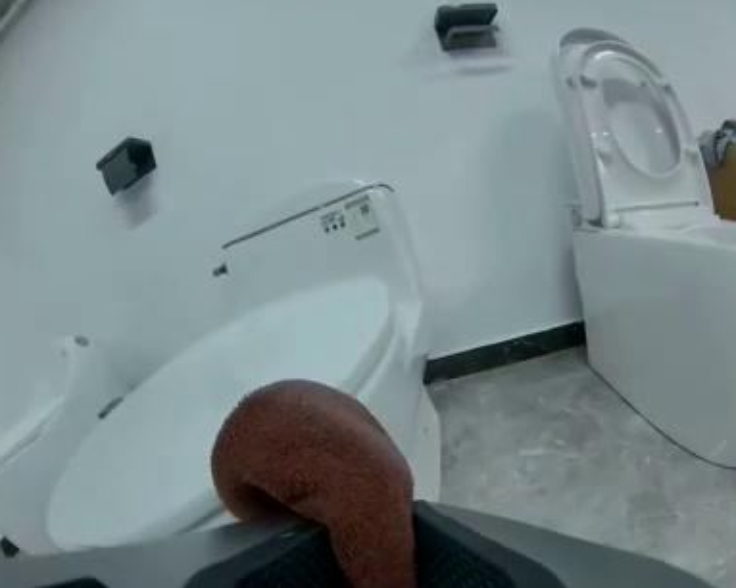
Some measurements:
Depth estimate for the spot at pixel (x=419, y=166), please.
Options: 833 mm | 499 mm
833 mm
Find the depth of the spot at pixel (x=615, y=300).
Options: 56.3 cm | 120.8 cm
56.3 cm
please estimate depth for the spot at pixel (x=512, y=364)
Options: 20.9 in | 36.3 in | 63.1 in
36.3 in
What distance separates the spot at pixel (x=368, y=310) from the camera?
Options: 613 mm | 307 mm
307 mm
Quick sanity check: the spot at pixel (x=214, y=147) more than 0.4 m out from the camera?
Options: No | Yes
Yes
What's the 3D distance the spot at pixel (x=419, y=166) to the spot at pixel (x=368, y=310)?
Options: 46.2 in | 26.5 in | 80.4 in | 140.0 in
26.5 in
